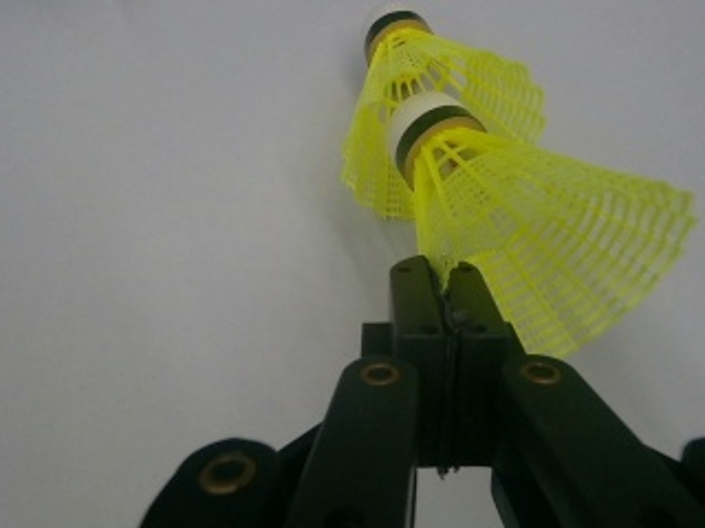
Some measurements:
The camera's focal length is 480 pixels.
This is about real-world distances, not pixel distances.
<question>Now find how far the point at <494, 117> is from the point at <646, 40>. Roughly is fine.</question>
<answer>~4 in</answer>
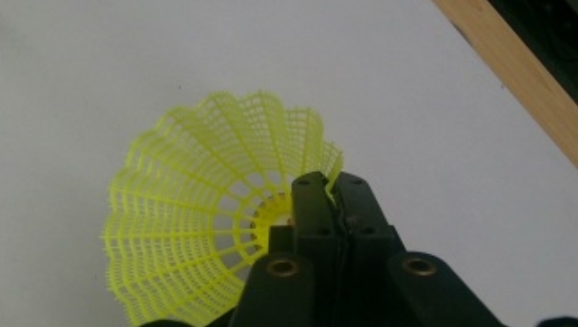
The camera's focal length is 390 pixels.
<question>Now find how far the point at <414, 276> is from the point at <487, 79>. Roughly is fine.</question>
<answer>~10 in</answer>
